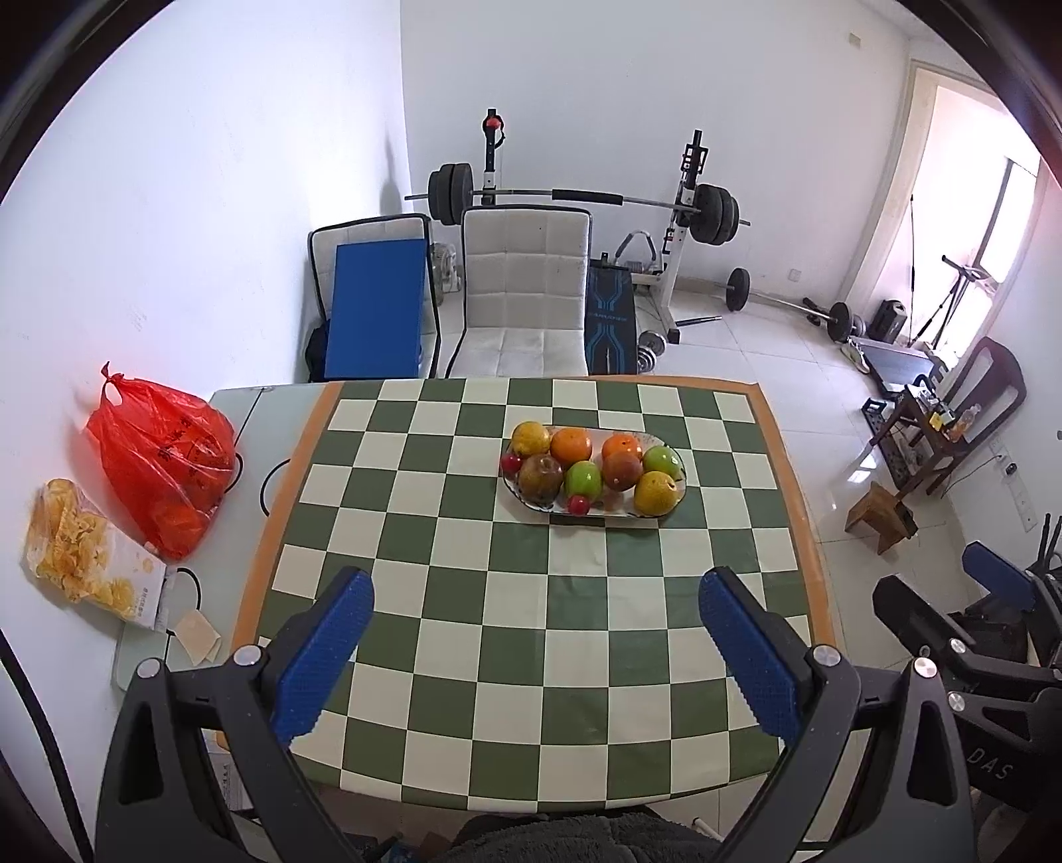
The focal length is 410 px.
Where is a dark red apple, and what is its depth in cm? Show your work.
Position in the image: (537, 476)
Endpoints: (528, 502), (551, 457)
Size in the image = sqrt((551 - 528)**2 + (502 - 457)**2) = 51 px
Actual size ~ 6.9 cm
Depth = focal length * actual size / size in the image = 410 * 6.9 / 51 = 55.5 cm
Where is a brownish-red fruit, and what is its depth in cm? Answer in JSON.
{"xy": [622, 469], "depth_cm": 53.9}
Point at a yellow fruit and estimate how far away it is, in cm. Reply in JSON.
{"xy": [531, 437], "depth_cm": 58.1}
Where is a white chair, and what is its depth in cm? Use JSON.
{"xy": [524, 293], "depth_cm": 126.4}
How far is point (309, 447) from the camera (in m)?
0.643
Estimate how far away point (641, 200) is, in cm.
169.8
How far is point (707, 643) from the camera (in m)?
0.464
